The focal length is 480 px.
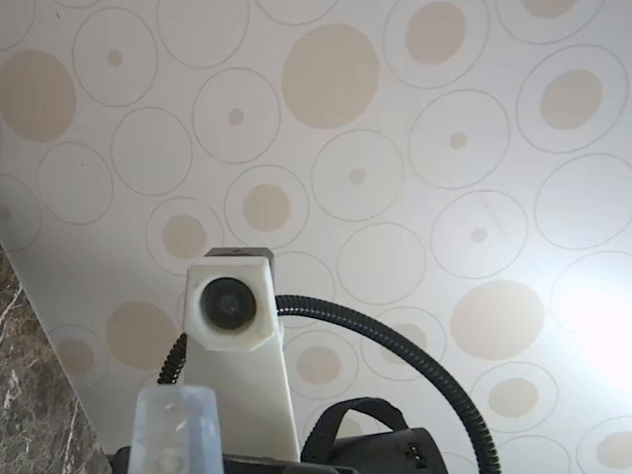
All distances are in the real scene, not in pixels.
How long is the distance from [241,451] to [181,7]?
0.480 meters

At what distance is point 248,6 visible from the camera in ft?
1.762

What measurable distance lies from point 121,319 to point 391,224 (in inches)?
14.82

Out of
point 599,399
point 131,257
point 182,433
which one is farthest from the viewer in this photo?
point 599,399

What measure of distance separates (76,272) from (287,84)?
0.360m

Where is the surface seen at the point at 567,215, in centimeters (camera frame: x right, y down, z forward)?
(27.0, -2.2, 66.4)

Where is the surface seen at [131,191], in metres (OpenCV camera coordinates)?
(-0.236, -0.055, 0.580)

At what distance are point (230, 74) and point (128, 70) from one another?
12.2 centimetres

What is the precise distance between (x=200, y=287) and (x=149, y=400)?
84mm

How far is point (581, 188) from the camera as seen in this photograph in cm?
65.6

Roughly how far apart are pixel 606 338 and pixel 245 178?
0.480 metres

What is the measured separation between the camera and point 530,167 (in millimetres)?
640

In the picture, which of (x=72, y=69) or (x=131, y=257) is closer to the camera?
(x=72, y=69)

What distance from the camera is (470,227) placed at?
0.654 metres

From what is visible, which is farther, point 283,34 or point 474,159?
point 474,159

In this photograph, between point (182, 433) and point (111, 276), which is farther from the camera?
point (111, 276)

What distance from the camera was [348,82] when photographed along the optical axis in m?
0.580

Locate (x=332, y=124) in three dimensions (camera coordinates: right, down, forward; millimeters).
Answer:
(12, -123, 591)

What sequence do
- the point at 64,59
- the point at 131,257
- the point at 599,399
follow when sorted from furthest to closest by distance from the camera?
the point at 599,399 > the point at 131,257 > the point at 64,59

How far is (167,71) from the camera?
543 millimetres

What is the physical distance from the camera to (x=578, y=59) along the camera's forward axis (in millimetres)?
609

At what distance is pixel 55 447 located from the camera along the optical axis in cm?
50.9

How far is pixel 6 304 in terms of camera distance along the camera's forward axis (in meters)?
0.485
